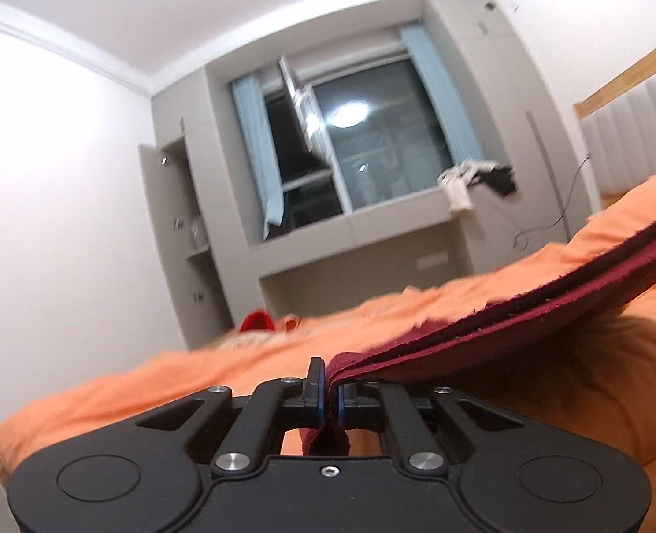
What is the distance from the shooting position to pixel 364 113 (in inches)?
114.16

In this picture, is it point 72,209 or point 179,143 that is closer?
point 72,209

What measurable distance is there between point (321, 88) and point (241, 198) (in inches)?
57.62

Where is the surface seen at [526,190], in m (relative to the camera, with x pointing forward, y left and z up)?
(1.845, -1.289, 0.523)

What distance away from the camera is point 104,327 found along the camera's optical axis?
60.05 inches

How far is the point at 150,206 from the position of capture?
215.3cm

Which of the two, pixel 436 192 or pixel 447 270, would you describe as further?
pixel 447 270

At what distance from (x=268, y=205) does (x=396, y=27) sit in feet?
6.777

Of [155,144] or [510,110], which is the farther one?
[155,144]

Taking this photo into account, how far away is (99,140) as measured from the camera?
69.13 inches

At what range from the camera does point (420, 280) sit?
255.0cm

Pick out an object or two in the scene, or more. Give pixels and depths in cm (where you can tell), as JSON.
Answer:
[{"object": "orange bedding", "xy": [194, 376], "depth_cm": 69.3}, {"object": "window", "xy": [371, 151]}, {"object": "dark red knit garment", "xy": [525, 310]}, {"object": "sill", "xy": [401, 216], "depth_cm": 204.4}]

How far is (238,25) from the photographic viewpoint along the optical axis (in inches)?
86.85

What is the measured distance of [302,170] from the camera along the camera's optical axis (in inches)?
113.63

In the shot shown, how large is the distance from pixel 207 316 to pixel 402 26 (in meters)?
3.047

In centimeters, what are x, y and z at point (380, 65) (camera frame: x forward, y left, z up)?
(275.8, -49.1, 196.7)

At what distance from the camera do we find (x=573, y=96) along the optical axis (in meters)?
1.492

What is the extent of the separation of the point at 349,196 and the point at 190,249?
1425mm
